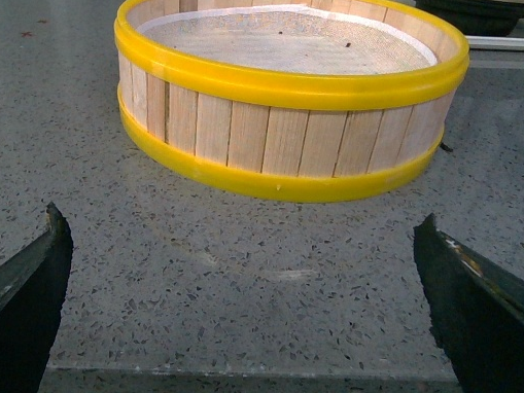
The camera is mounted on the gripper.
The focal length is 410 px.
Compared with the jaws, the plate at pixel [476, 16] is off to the right.
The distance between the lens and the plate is 0.416 m.
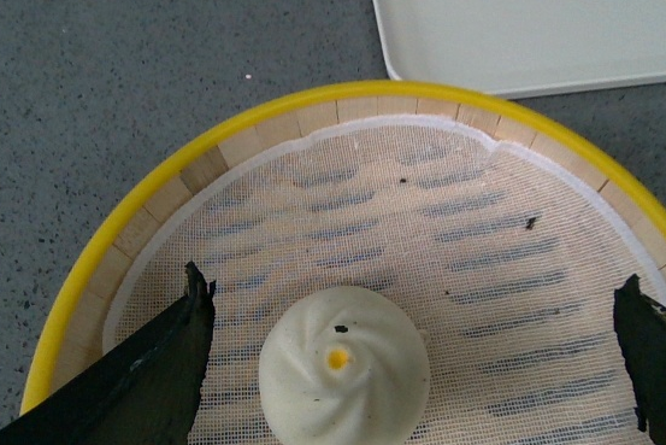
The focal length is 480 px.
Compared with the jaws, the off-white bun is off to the left.
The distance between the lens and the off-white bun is 0.143 m.
